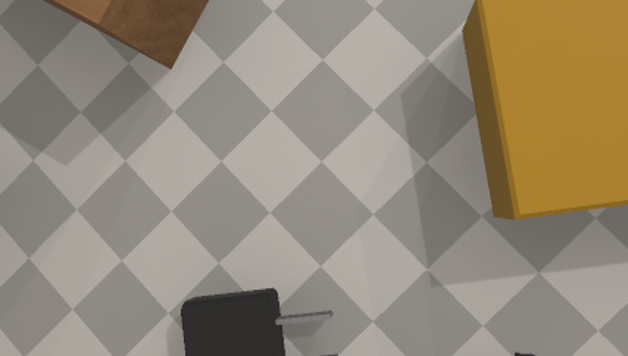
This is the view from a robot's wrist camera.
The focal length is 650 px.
[request] Distance of the charger located at (240, 347) relative to the surface at (174, 236), in m? Roughly is fine. Tell me briefly.
[reply] Just about 0.04 m.
[request] What depth does the camera see the charger located at (240, 347) at, in m? Roughly is fine. Answer in a sentence.
[reply] That's 0.19 m.
[request] What's the depth of the surface at (531, 267) in this frame, in m? Roughly is fine. Tell me briefly.
[reply] Estimated at 0.19 m.
[request] Along the viewing direction, how far away is the surface at (116, 78), in m? Roughly is fine. Tell me briefly.
[reply] Maybe 0.21 m.
[request] If I'm looking through this camera, how far away is the surface at (174, 236), in m? Roughly is fine. Tell me briefly.
[reply] Maybe 0.21 m.
[request] What is the depth value of the surface at (594, 225), in m? Roughly is fine. Answer in a sentence.
[reply] The surface at (594, 225) sits about 0.19 m away.
[request] Give the range difference of the surface at (572, 243) relative to the surface at (583, 191). Use m. Roughly is fine. Answer in a sentence.
[reply] It's 0.03 m deeper.
[request] Camera-to-surface at (316, 109) range, in m? Roughly is fine. Tell me briefly.
[reply] About 0.20 m.
